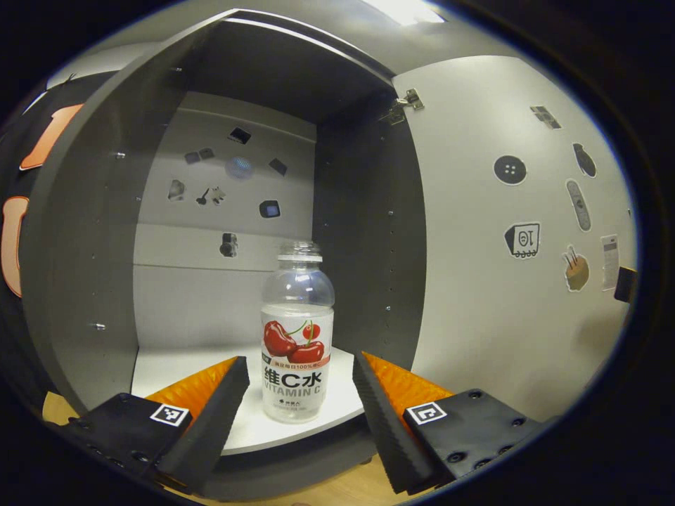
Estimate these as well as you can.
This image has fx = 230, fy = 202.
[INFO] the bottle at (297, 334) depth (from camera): 163 millimetres
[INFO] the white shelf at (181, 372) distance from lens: 215 millimetres
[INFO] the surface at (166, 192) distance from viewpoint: 297 millimetres
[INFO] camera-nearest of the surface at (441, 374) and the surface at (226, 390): the surface at (226, 390)
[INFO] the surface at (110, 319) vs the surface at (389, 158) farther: the surface at (389, 158)
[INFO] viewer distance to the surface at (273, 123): 448 millimetres
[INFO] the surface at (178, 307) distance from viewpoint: 306 millimetres
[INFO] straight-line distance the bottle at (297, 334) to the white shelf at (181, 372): 224 millimetres
